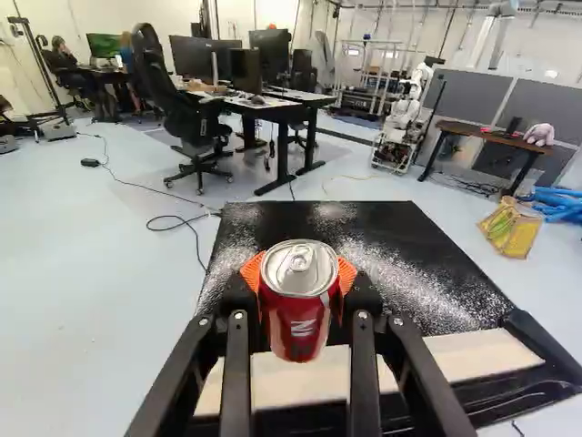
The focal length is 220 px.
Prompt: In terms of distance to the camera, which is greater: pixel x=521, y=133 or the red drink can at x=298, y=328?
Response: pixel x=521, y=133

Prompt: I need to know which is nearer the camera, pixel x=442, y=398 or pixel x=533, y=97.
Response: pixel x=442, y=398

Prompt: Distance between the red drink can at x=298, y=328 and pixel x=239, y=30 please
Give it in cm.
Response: 726

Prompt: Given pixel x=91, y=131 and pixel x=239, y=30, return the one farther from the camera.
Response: pixel x=239, y=30

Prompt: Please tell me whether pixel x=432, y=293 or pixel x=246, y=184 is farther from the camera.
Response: pixel x=246, y=184

